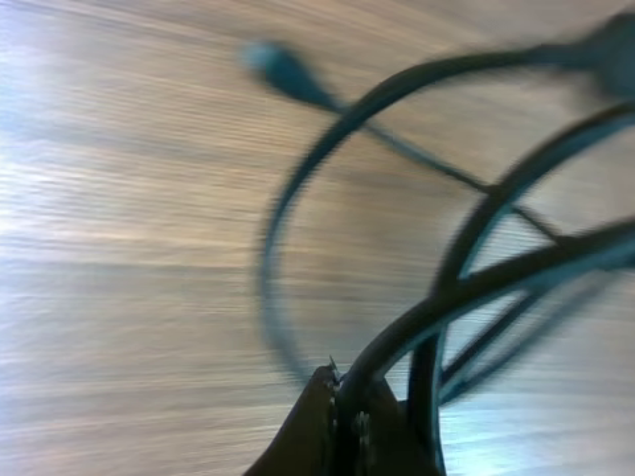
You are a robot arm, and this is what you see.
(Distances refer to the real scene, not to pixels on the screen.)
**Question:** What is the distance between the point at (348, 21) and the point at (221, 48), measured point to point?
**Answer:** roughly 68 mm

**Question:** distance camera the point at (443, 250)
**Answer:** roughly 268 mm

**Question:** which one is more distant the point at (479, 111) or the point at (221, 48)
**Answer:** the point at (479, 111)

**Question:** Camera-to-point at (69, 258) range?
**Answer:** roughly 201 mm

**Question:** How far away does the point at (348, 21) sit from the point where this was shot?
**Answer:** roughly 223 mm

